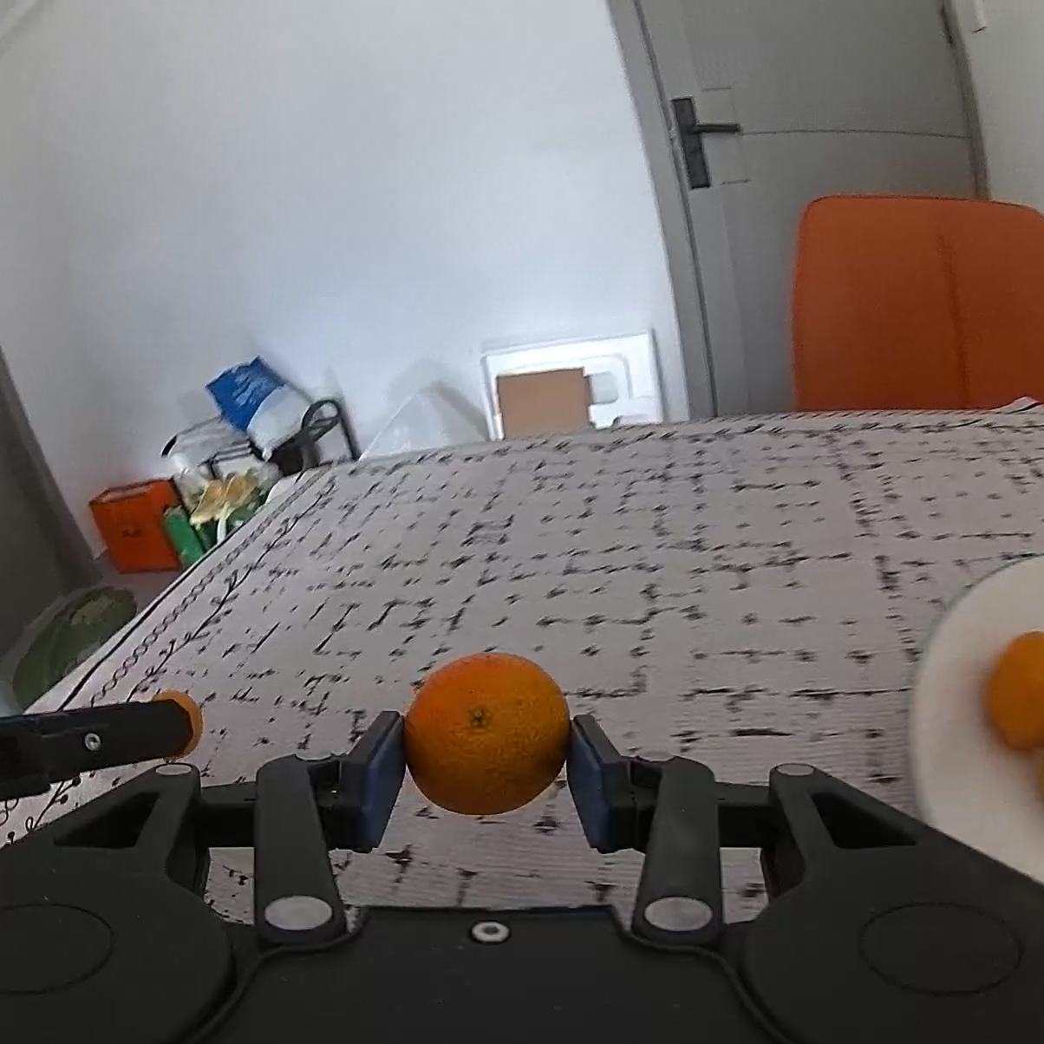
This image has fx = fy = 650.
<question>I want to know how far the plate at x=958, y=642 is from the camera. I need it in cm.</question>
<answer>I'd say 17.0 centimeters.</answer>
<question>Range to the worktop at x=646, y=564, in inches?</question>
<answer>It's about 12.1 inches away.</answer>
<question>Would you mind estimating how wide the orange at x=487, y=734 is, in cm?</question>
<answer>That'd be about 3.3 centimeters.</answer>
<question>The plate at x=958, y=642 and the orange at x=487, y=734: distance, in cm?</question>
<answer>approx 16.0 centimeters</answer>
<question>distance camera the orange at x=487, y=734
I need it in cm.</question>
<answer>Looks like 12.2 centimeters.</answer>
